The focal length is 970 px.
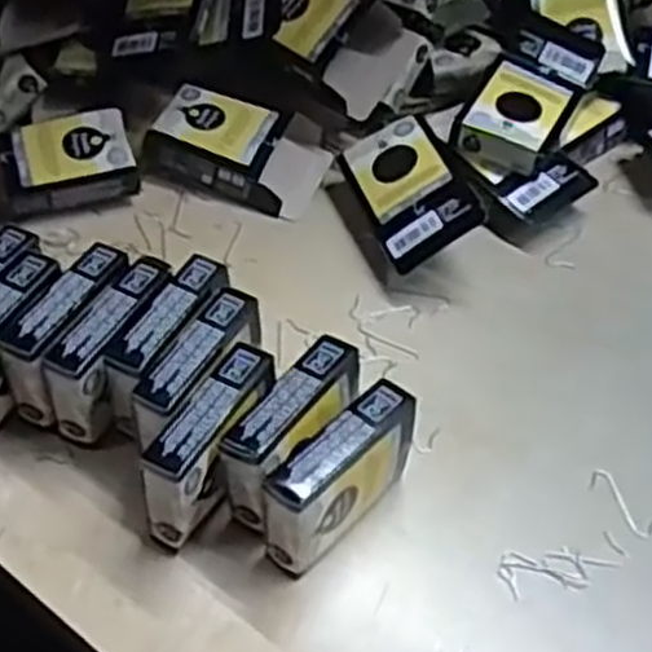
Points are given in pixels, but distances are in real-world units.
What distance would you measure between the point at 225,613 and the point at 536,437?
0.166m

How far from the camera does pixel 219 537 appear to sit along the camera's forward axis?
0.414 metres

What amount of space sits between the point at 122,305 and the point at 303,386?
0.092 meters

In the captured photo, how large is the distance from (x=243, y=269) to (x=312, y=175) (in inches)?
3.05

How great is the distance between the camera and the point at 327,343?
41.9cm

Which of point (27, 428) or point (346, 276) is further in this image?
point (346, 276)

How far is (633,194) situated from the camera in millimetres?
580

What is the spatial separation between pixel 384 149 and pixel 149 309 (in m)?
0.186

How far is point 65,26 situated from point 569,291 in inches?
13.07

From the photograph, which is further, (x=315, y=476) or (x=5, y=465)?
(x=5, y=465)

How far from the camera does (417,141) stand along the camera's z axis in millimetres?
536

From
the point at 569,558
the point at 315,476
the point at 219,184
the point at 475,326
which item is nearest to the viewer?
the point at 315,476

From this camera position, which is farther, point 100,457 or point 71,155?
point 71,155

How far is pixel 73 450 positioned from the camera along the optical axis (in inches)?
17.33

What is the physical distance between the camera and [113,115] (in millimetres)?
549

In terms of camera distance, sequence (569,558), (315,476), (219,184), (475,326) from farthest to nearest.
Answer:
(219,184), (475,326), (569,558), (315,476)

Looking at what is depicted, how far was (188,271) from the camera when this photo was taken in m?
0.440

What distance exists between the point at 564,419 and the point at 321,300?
13.7cm

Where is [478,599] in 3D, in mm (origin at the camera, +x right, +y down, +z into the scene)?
(63, 113, 404)

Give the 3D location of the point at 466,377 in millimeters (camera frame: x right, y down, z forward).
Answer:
(69, 25, 479)

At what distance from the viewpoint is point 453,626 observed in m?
0.395

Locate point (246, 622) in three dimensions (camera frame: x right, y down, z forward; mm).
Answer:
(-32, 120, 392)

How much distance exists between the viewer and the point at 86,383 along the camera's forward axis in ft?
1.342
